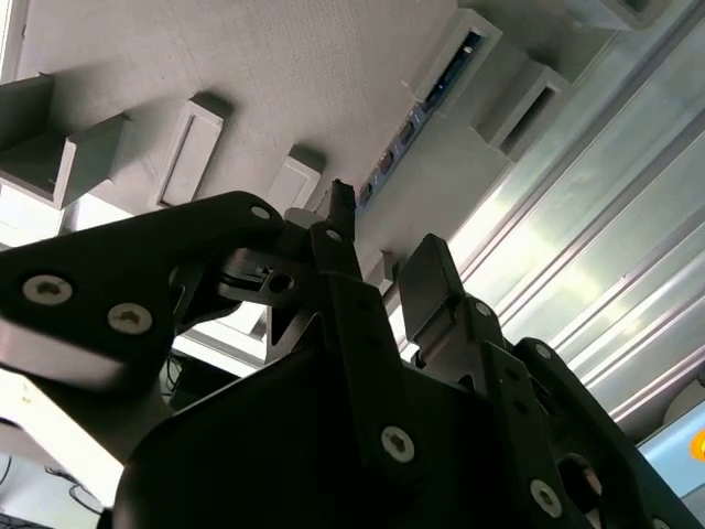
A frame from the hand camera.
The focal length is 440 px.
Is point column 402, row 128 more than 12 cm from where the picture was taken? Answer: yes
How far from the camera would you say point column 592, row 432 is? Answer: around 10 cm
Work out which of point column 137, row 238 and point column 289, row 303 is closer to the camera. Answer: point column 137, row 238
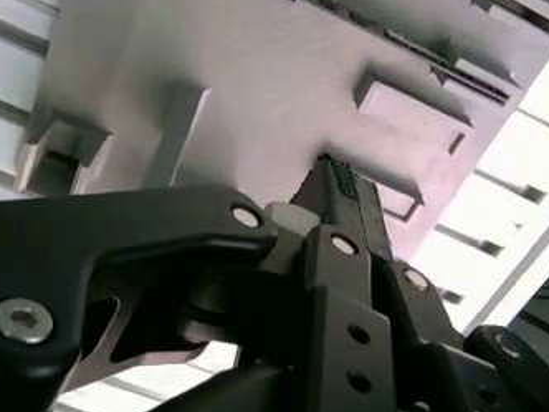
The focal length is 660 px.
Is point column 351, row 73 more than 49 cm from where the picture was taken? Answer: no
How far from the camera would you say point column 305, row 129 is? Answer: around 33 cm
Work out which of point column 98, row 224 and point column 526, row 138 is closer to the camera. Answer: point column 98, row 224
